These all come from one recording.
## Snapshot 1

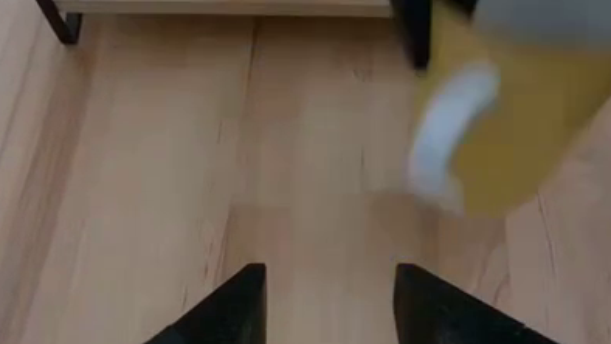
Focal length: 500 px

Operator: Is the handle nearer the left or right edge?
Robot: Right.
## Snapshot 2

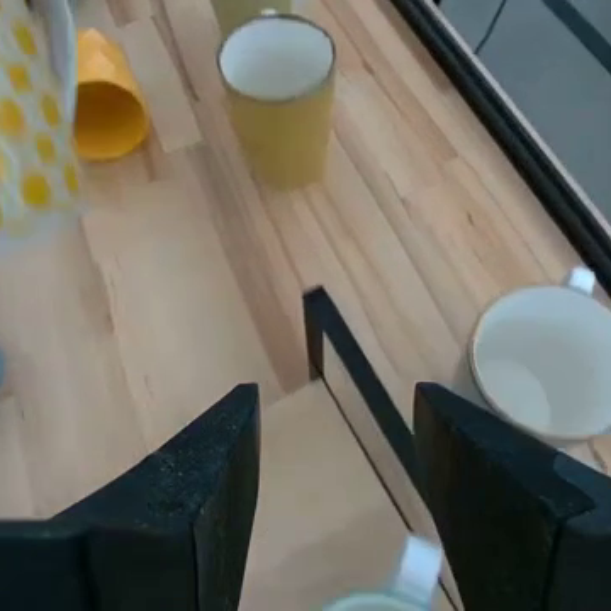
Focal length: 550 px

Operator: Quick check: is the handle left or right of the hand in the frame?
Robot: Right.
